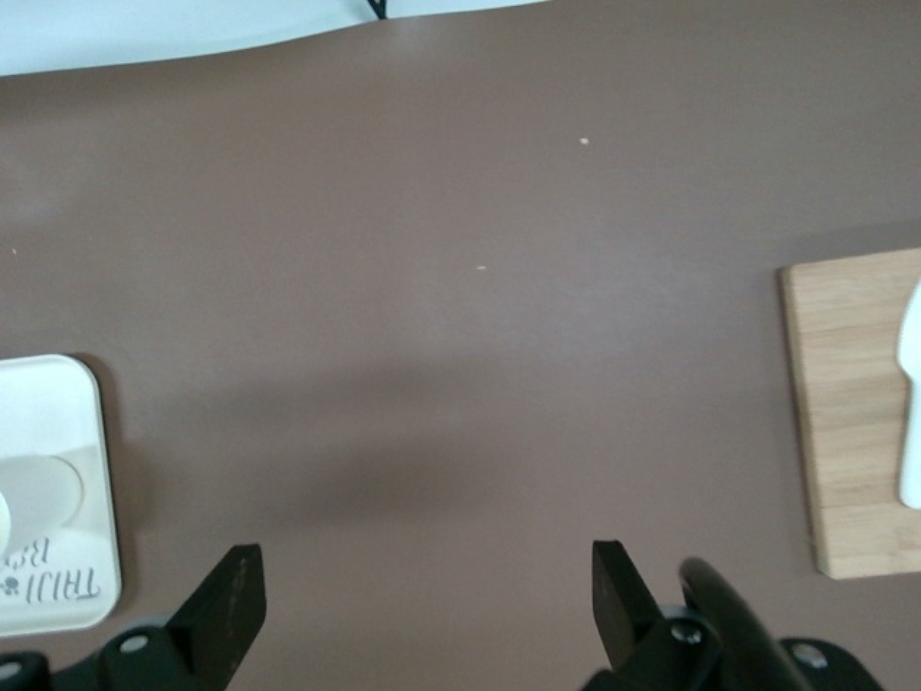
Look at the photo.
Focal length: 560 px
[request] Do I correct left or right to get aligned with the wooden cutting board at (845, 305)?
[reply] right
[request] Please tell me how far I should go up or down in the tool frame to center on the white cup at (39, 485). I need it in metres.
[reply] down: 0.069
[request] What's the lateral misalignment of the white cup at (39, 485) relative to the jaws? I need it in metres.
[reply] left: 0.299
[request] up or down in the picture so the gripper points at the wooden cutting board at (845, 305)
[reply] up
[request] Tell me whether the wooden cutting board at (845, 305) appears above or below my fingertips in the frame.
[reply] above
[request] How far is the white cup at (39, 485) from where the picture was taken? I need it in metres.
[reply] 0.405
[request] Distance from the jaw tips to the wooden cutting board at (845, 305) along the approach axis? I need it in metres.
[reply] 0.252
